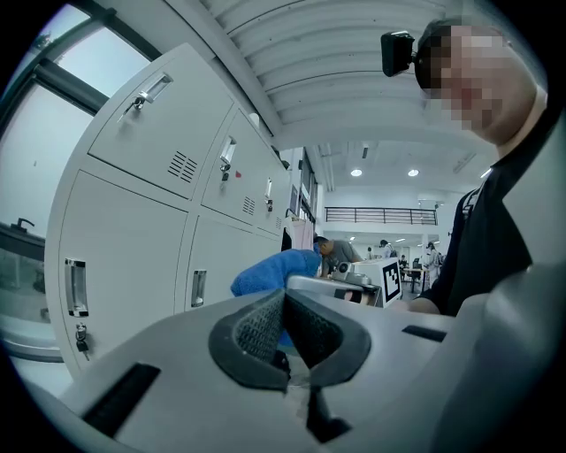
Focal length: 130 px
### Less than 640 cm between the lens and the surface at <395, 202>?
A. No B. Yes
B

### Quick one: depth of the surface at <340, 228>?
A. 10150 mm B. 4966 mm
B

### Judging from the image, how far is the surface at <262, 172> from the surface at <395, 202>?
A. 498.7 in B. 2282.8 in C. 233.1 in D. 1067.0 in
C

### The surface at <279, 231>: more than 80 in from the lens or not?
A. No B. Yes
A

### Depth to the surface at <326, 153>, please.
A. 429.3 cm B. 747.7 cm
A

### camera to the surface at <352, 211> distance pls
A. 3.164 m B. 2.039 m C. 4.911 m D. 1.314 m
C

